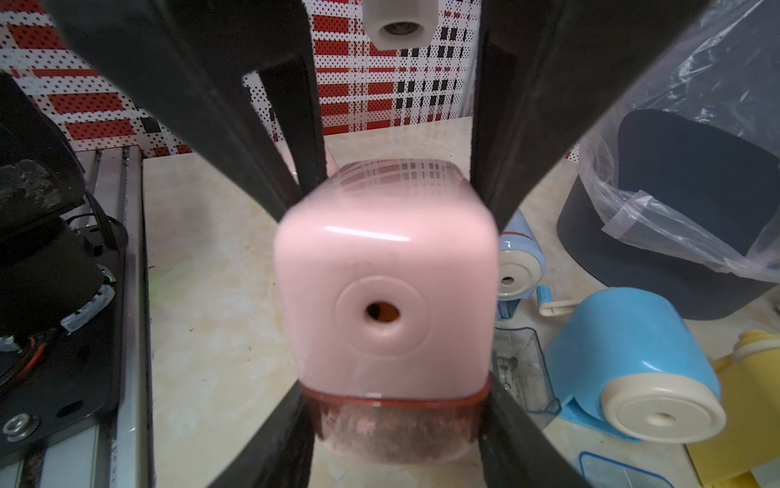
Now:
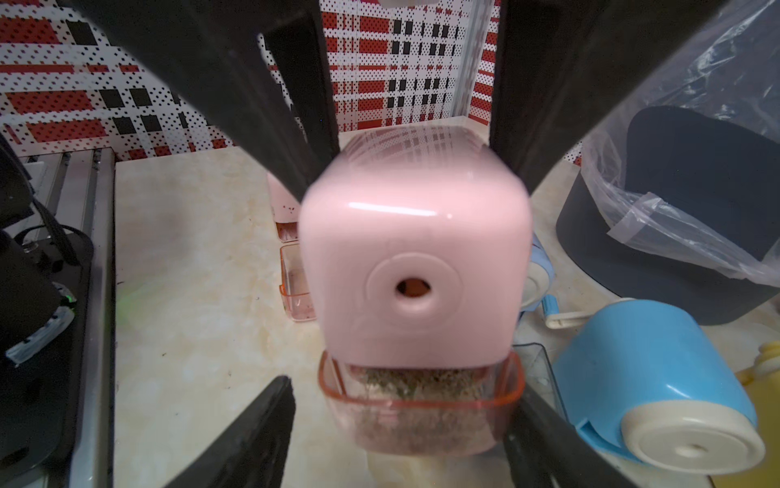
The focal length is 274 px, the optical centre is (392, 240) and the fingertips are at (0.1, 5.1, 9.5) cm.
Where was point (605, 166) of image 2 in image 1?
[601, 165]
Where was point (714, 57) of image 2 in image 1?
[694, 65]
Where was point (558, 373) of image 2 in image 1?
[548, 358]
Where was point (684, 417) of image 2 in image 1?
[654, 386]
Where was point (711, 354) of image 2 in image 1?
[682, 334]
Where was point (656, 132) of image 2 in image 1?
[644, 134]
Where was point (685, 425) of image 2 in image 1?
[655, 394]
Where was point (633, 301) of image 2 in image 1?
[616, 288]
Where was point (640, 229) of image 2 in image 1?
[632, 225]
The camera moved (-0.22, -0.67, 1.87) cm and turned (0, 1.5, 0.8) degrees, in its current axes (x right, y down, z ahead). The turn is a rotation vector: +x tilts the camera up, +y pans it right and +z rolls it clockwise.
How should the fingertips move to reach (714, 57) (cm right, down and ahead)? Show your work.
Same point in image 1: (694, 65)
Lens distortion: small
Corrected for the turn = (694, 65) rotated by (0, -1.5, -0.8) degrees = (676, 66)
Shift in x = 676 - 714 = -38 px
Pixels from centre = 676 - 392 = 284 px
Depth = (focal length × move right - pixels from centre × move ahead) / shift = (274 × (-0.22) - 284 × 1.87) / (-38) = (-60.28 - 531.08) / (-38) = -591.36 / (-38) = 15.6 cm
Right of the camera ≈ 18.5 cm
Down from the camera ≈ -9.8 cm
Offset = (right, down, depth) - fingertips = (18.5, -9.8, 15.6) - (0.1, 5.1, 9.5) = (18.4, -14.9, 6.1) cm
If I closed now, would that point be between the fingertips? no
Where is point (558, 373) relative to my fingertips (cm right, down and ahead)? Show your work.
Same point in image 1: (548, 358)
Lens distortion: small
Corrected for the turn = (548, 358) rotated by (0, -1.5, -0.8) degrees = (540, 354)
Shift in y = 354 - 373 = -19 px
Pixels from centre = 354 - 240 = 114 px
Depth = (focal length × move down - pixels from centre × move ahead) / shift = (274 × (-0.67) - 114 × 1.87) / (-19) = (-183.58 - 213.18) / (-19) = -396.76 / (-19) = 20.9 cm
Right of the camera ≈ 12.7 cm
Down from the camera ≈ 9.5 cm
Offset = (right, down, depth) - fingertips = (12.7, 9.5, 20.9) - (0.1, 5.1, 9.5) = (12.6, 4.4, 11.4) cm
If I closed now, would that point be between the fingertips? no
